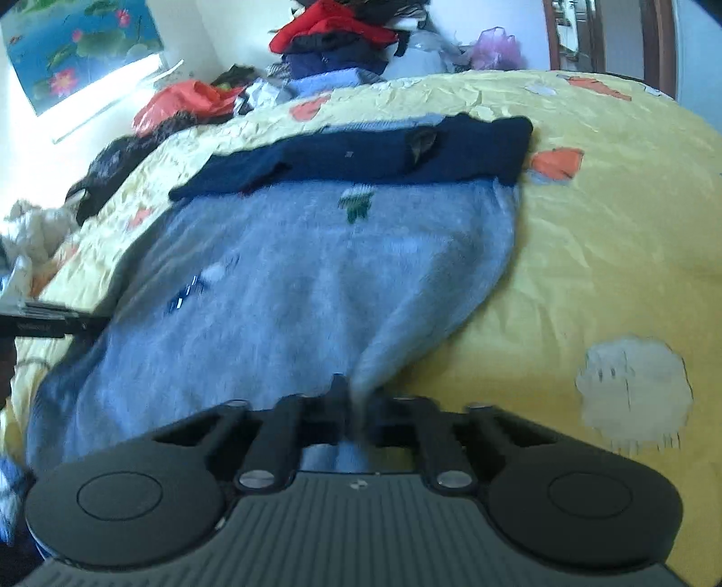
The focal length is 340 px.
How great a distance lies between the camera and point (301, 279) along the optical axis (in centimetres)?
23.3

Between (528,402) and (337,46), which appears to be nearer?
(528,402)

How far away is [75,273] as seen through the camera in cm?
40.9

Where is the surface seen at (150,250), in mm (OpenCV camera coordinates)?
(-251, -63, 351)

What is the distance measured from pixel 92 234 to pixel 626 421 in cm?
78.8

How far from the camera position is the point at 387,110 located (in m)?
0.490

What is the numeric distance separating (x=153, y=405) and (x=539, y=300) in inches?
9.90

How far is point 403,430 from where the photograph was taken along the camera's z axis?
0.087 m

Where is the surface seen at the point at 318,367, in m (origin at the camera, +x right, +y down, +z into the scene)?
(-0.020, 0.035, 0.178)

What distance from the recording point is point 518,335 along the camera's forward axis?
0.535ft

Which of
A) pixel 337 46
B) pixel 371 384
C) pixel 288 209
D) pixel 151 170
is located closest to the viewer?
pixel 371 384

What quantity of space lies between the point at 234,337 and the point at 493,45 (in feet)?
6.984

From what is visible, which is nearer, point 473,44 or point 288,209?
point 288,209

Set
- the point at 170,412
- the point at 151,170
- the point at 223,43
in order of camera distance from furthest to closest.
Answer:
1. the point at 223,43
2. the point at 151,170
3. the point at 170,412

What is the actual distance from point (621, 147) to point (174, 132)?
3.538 feet

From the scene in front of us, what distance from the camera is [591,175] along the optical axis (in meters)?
0.236

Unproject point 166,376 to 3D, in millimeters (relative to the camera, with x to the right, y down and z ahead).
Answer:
(-133, 52, 204)

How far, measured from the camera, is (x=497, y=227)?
0.717ft

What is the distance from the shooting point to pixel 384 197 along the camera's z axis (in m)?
0.284

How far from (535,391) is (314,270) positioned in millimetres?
163

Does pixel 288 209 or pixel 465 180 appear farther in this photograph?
pixel 288 209

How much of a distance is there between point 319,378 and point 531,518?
140mm

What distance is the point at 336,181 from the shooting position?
1.082 ft
